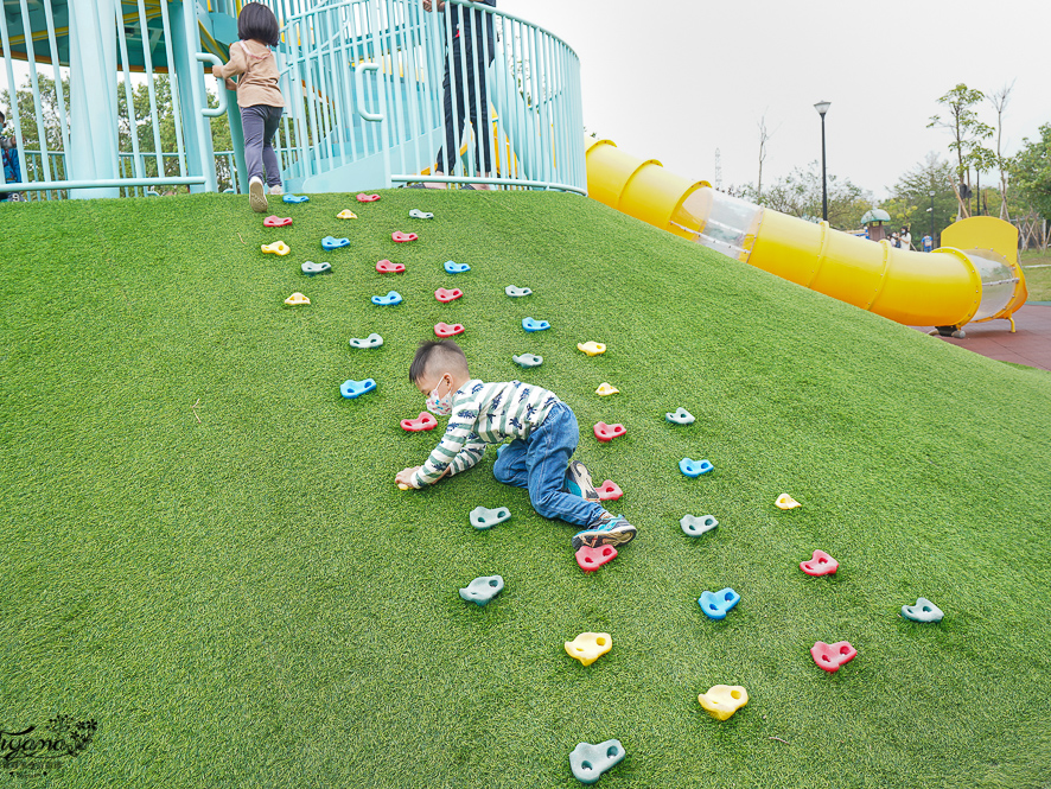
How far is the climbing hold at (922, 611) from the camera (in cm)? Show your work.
Edge pixels: (901, 612), (943, 613)
Actual span ≈ 17.9 cm
Span in pixels = √((943 - 901)² + (613 - 612)²) = 42 px
Focal length ≈ 660 px
Depth = focal length × actual span / span in pixels = 660 × 17.9 / 42 = 281.3 cm
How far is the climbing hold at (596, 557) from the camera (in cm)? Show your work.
Edge pixels: (575, 557), (617, 555)
Actual span ≈ 17.9 cm
Span in pixels = √((617 - 575)² + (557 - 555)²) = 42 px
Depth = focal length × actual span / span in pixels = 660 × 17.9 / 42 = 281.3 cm
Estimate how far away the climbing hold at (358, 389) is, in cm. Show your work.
Edge pixels: (339, 389), (376, 387)
Actual span ≈ 20.9 cm
Span in pixels = √((376 - 339)² + (389 - 387)²) = 37 px
Depth = focal length × actual span / span in pixels = 660 × 20.9 / 37 = 372.8 cm
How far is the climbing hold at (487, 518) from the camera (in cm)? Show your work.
Edge pixels: (469, 516), (510, 516)
Actual span ≈ 18.8 cm
Span in pixels = 510 - 469 = 41 px
Depth = focal length × actual span / span in pixels = 660 × 18.8 / 41 = 302.6 cm
